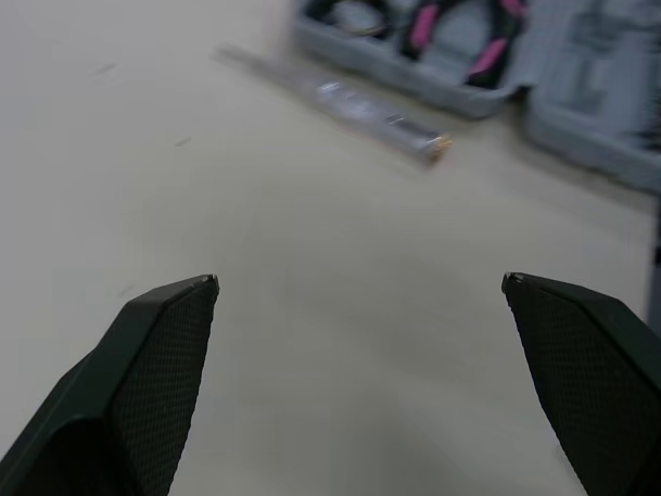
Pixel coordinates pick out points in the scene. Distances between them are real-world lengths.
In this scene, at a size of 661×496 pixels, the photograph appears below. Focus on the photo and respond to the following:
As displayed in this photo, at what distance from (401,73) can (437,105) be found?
0.087ft

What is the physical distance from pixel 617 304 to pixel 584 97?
180mm

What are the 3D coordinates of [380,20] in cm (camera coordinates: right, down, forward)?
(2.6, -11.8, 22.1)

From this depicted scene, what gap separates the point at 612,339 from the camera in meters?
0.065

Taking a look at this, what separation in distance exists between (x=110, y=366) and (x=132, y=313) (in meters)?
0.013

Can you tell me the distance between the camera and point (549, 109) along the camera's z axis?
199 millimetres

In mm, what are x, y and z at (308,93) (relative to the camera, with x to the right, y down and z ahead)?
(-12, -81, 223)

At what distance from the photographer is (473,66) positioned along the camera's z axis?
210mm

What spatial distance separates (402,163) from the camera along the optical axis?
8.24 inches

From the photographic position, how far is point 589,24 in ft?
0.754

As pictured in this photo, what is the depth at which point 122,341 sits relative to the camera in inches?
2.56

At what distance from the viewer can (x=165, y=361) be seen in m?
0.071

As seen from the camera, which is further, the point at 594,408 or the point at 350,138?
the point at 350,138

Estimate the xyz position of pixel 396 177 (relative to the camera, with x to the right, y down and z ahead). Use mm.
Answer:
(32, -34, 206)

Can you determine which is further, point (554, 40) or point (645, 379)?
point (554, 40)

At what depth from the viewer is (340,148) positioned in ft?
0.695

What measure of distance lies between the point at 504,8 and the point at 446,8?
3.1cm

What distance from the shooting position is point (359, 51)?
21.0 cm

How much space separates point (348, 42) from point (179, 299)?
0.174 meters

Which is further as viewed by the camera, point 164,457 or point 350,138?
point 350,138
